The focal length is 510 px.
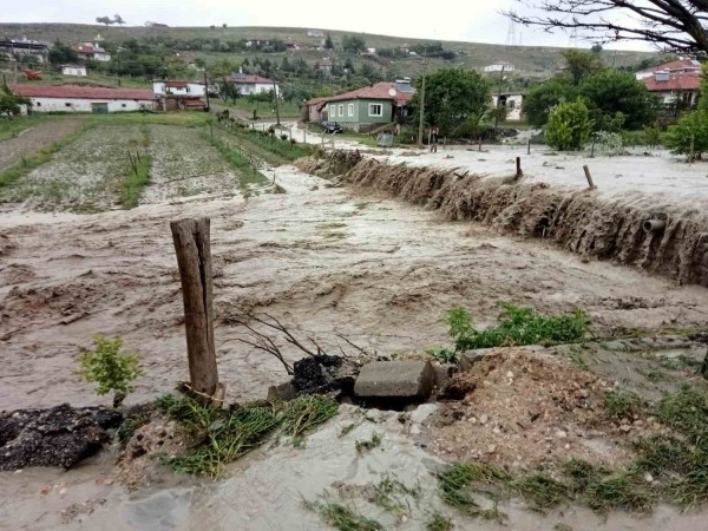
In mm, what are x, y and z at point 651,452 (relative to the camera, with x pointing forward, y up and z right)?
(3894, -1447, 2306)

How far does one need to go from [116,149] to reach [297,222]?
68.2 ft

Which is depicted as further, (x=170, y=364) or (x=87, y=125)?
(x=87, y=125)

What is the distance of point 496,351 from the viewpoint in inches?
205

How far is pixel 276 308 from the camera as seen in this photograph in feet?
29.1

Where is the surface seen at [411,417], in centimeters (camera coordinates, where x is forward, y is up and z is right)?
(461, -138, 52)

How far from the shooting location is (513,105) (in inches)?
2146

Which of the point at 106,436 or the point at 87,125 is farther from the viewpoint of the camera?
the point at 87,125

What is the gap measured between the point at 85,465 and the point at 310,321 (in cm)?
425

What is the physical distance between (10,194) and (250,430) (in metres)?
18.0

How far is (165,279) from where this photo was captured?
10.2 m

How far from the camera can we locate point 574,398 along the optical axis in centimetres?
449

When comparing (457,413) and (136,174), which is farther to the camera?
(136,174)

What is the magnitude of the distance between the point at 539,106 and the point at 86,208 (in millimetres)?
36744

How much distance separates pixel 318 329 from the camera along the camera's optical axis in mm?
8024

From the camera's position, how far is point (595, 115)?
34860mm

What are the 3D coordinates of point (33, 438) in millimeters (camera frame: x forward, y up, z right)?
(4639, -1566, -2901)

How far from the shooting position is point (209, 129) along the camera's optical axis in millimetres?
45625

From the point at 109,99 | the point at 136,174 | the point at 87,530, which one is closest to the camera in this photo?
the point at 87,530

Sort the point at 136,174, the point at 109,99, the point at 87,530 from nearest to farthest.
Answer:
the point at 87,530, the point at 136,174, the point at 109,99

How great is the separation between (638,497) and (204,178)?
2136 cm

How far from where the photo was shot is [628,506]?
353 centimetres

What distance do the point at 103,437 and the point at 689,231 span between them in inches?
377
